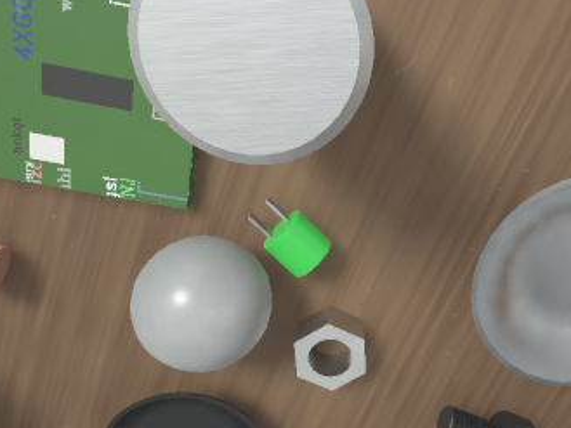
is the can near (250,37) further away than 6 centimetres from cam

Yes.

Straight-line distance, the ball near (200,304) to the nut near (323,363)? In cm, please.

Approximately 10.2 centimetres.

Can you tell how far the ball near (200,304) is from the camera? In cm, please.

Approximately 24.6 centimetres.

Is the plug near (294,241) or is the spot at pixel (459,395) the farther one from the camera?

The spot at pixel (459,395).

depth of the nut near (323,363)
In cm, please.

Approximately 31.5 centimetres.

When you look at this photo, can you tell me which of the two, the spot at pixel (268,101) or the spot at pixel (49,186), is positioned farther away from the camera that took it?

The spot at pixel (49,186).

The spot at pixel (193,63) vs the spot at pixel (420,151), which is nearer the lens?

The spot at pixel (193,63).

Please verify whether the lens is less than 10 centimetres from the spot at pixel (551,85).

No.

